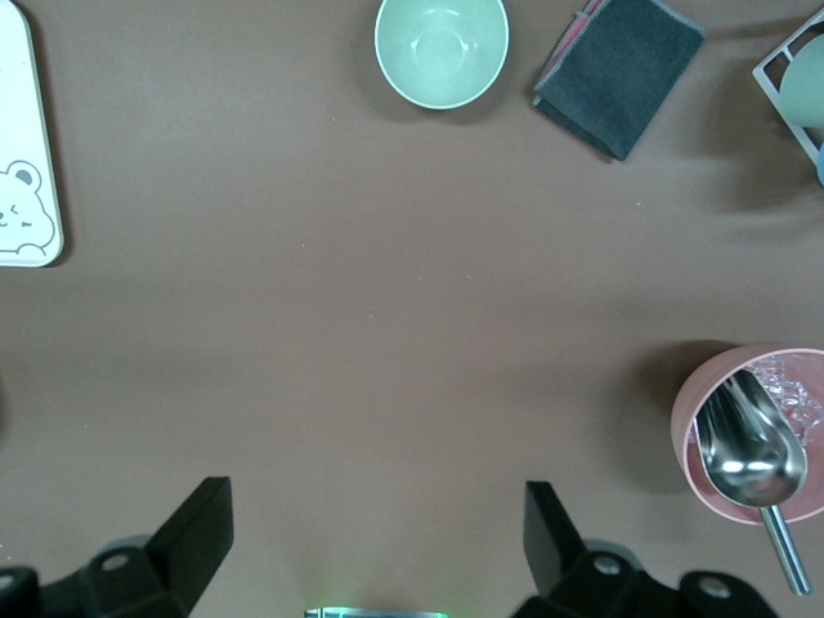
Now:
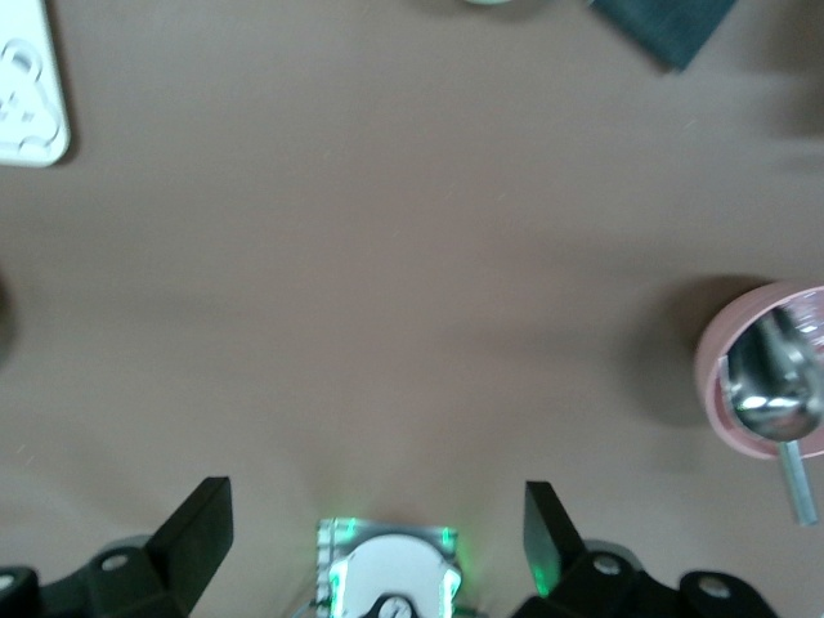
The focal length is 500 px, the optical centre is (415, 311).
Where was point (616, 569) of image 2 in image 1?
on the gripper
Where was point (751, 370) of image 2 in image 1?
[724, 433]
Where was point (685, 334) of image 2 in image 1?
[659, 400]
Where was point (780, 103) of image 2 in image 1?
[718, 183]
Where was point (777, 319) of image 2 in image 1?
[744, 382]
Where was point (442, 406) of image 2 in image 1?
[425, 483]
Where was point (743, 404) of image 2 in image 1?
[721, 469]
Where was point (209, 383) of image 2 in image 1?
[193, 469]
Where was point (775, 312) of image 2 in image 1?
[742, 374]
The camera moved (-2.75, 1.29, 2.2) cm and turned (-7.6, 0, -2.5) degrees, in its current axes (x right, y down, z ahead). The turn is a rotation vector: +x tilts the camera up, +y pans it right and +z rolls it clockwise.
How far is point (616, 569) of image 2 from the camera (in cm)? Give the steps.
Same point in image 1: it moves with the camera, so can't triangulate
Estimated depth ≈ 10.2 cm
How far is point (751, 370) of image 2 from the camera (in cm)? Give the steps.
Same point in image 1: (724, 433)
Lens distortion: small
With the camera's turn undone = (724, 433) rotated by (7.6, 0, 2.5) degrees = (712, 377)
Shift in x = 712 − 751 = -39 px
Pixels from centre = 712 − 415 = 297 px
Depth = (focal length × move right − pixels from centre × move ahead) ÷ shift = (500 × (-2.75) − 297 × 2.2) ÷ (-39) = (-1375 − 653.4) ÷ (-39) = -2028.4 ÷ (-39) = 52.0 cm
